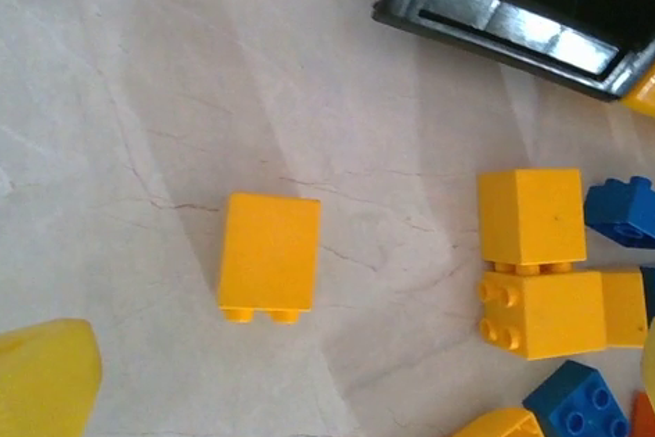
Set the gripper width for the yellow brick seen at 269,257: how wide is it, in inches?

Something like 1.2 in.

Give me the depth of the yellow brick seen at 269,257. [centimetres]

Depth: 18.4 cm.

